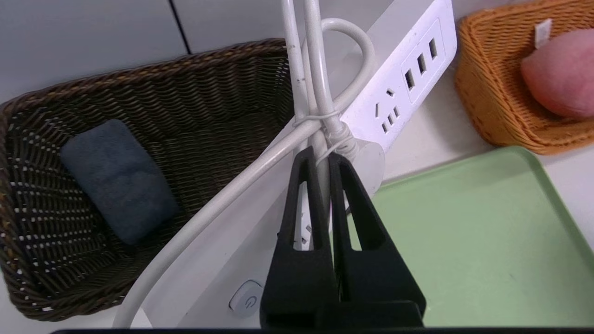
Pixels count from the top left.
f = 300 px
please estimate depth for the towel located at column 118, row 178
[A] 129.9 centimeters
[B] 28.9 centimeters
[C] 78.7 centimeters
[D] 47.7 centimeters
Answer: [B] 28.9 centimeters
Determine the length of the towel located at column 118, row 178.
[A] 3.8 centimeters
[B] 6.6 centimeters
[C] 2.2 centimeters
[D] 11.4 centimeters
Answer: [D] 11.4 centimeters
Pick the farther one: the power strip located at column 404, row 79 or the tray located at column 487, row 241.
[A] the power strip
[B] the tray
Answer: [B] the tray
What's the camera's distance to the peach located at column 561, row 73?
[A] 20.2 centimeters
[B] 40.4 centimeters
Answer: [B] 40.4 centimeters
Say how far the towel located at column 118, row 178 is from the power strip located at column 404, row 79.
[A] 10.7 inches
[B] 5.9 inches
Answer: [A] 10.7 inches
